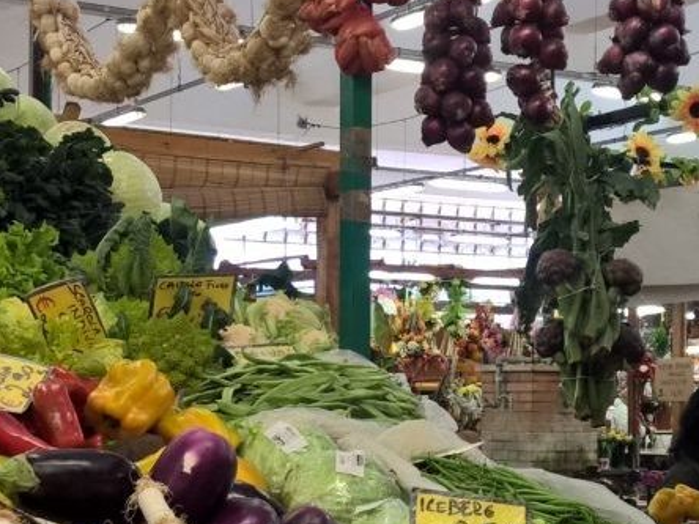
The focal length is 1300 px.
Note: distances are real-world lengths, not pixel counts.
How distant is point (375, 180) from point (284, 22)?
21370 mm

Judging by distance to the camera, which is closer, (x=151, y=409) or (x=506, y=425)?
(x=151, y=409)

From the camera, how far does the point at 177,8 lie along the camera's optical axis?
389cm

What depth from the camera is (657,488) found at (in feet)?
18.4

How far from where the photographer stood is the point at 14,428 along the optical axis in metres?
2.29

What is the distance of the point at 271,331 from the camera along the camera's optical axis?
12.5 ft

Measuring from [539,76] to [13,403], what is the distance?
2.71m

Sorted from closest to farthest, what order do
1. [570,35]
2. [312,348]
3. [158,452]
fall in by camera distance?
[158,452]
[312,348]
[570,35]

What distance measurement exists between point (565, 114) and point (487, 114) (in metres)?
0.42

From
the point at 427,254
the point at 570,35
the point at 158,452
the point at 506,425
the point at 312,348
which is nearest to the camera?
the point at 158,452

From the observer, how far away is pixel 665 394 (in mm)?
7605

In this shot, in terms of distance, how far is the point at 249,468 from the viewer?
2.41m

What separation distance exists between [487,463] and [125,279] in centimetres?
117

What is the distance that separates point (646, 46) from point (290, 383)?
1.98m

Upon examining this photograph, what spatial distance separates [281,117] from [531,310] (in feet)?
50.4

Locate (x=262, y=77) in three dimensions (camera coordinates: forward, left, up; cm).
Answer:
(350, 24, 50)

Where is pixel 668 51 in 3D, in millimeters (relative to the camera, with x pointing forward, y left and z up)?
(4259, -1022, 678)

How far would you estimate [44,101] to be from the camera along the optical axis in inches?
214

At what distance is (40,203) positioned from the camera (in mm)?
3614

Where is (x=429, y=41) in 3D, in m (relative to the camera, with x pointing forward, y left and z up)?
(4.30, -0.26, 0.72)

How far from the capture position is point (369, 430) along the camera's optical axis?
278 centimetres

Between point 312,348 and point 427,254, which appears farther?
point 427,254
